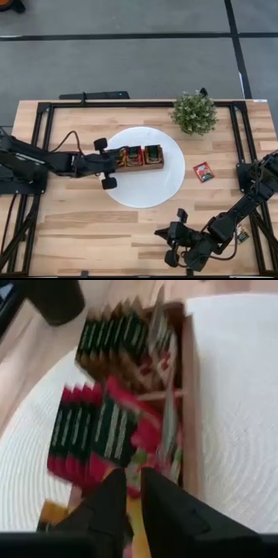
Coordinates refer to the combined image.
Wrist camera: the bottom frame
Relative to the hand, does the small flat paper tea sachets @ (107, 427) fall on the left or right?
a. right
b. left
b
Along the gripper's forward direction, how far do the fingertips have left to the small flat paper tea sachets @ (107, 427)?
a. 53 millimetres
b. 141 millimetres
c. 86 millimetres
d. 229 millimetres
a
